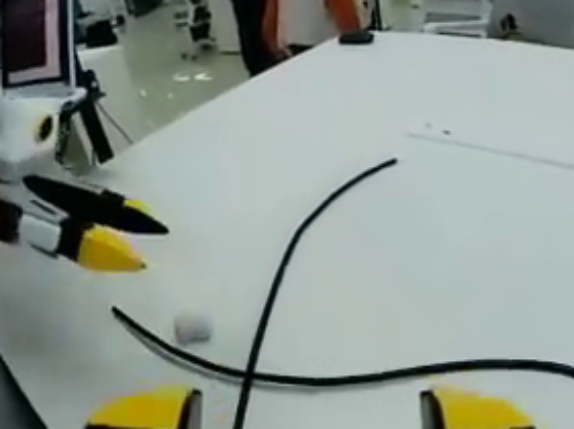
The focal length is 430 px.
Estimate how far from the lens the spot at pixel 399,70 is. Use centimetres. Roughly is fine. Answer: 84 cm
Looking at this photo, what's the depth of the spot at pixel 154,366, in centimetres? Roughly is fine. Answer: 35 cm
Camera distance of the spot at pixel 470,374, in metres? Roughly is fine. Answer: 0.28 m
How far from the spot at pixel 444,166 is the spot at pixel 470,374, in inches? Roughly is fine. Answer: 12 in
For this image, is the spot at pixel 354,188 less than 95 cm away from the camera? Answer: Yes
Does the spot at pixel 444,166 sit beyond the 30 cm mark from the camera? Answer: Yes
